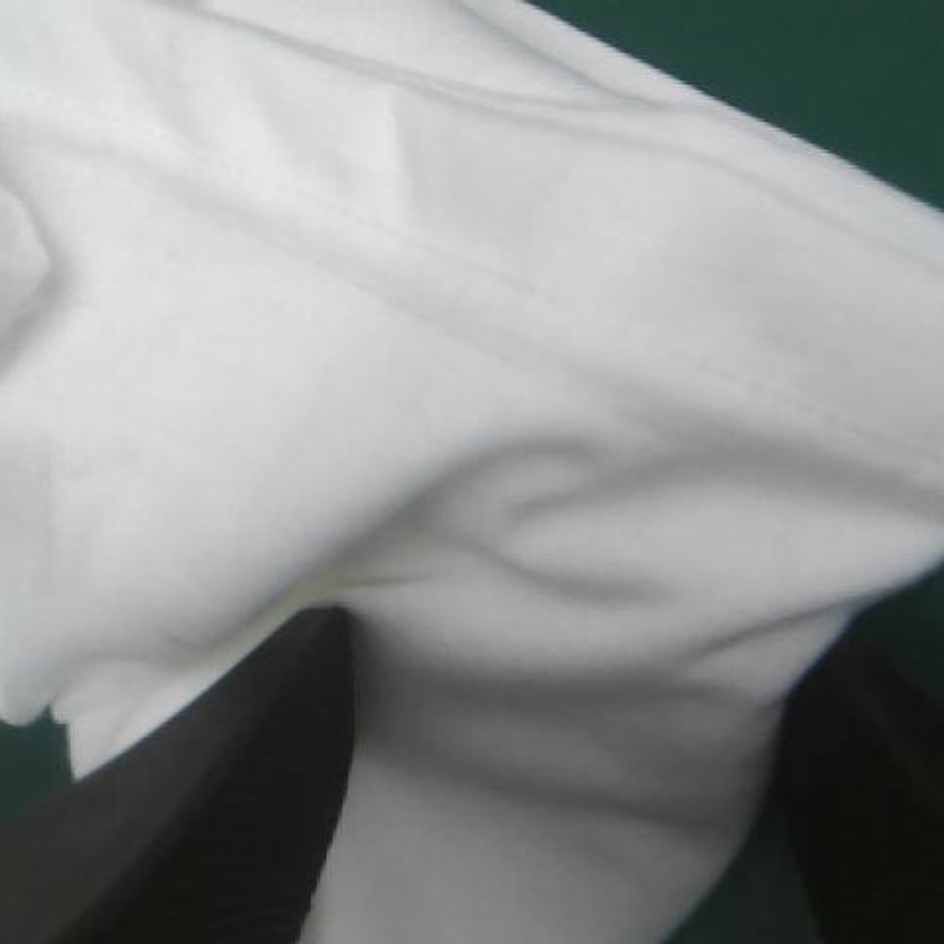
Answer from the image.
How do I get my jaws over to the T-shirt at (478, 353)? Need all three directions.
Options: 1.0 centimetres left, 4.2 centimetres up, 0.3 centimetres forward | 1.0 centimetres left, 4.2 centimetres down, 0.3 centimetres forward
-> 1.0 centimetres left, 4.2 centimetres up, 0.3 centimetres forward
